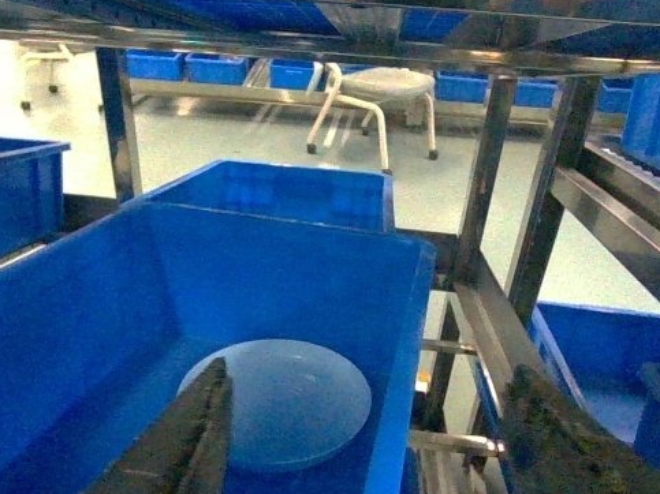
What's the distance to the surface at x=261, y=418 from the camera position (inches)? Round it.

20

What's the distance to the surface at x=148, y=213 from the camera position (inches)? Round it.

24

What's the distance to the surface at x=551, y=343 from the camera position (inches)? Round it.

43

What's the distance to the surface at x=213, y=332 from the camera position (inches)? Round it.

25

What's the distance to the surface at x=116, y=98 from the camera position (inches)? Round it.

38

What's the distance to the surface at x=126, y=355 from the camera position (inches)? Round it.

23

